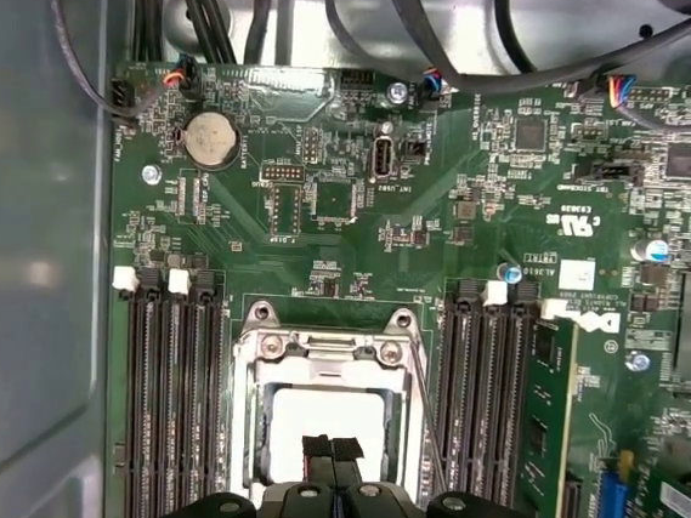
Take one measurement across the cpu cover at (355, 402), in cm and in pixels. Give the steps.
Actual span: about 7.7 cm
Opposite edges: (231, 401), (424, 404)
Span in pixels = sqrt((424 - 231)^2 + (404 - 401)^2) = 193 px
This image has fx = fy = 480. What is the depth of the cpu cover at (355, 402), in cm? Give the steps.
Depth = focal length * actual span / span in pixels = 480 * 7.7 / 193 = 19.2 cm
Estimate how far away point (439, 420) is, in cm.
19.0
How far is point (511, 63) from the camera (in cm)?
19.3
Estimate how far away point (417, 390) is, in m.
0.189
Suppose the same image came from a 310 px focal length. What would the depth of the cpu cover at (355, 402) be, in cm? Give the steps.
Depth = focal length * actual span / span in pixels = 310 * 7.7 / 193 = 12.4 cm
